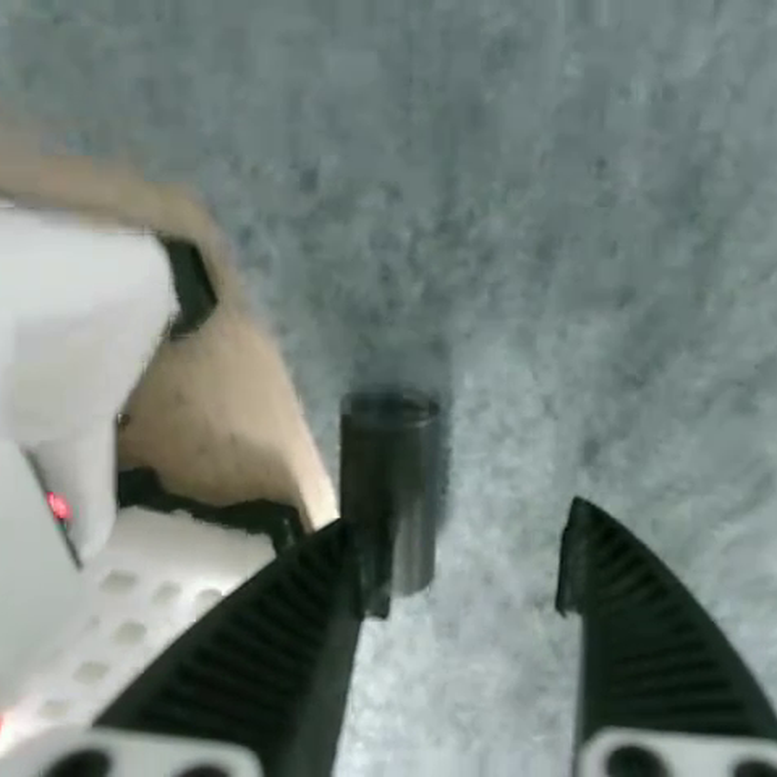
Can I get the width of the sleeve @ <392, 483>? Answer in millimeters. 19 millimeters
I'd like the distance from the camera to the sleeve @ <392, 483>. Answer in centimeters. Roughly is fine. 13 centimeters
